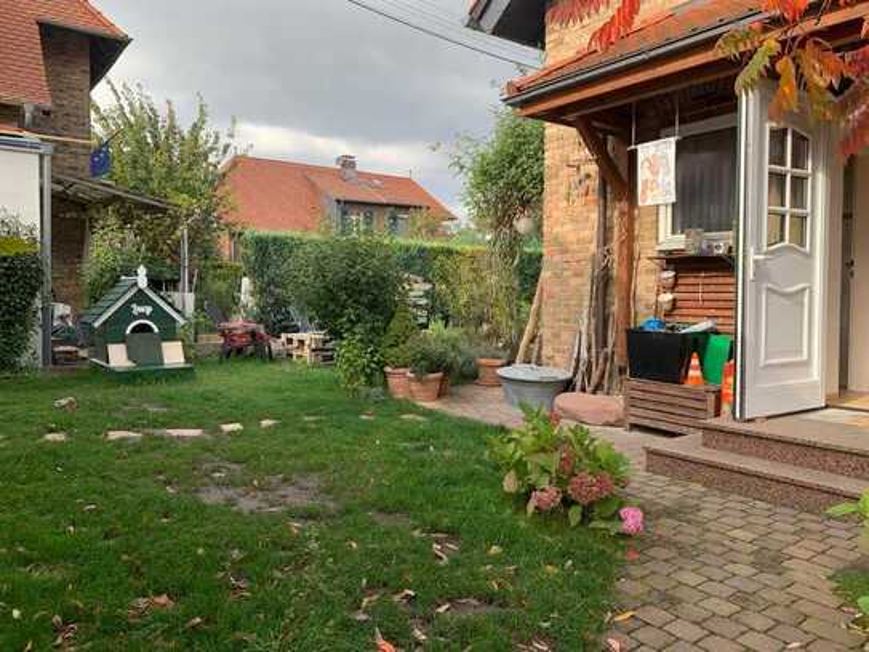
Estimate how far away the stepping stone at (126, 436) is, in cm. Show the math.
Edges: (106, 435), (142, 435)
Physical size ≈ 29.0 cm
Size in pixels = 142 - 106 = 36 px
Focal length ≈ 670 px
Depth = focal length · physical size / size in pixels = 670 · 29.0 / 36 = 539.7 cm
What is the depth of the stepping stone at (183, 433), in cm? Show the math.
Edges: (161, 433), (205, 433)
Physical size ≈ 36.4 cm
Size in pixels = 205 - 161 = 44 px
Depth = focal length · physical size / size in pixels = 670 · 36.4 / 44 = 554.3 cm
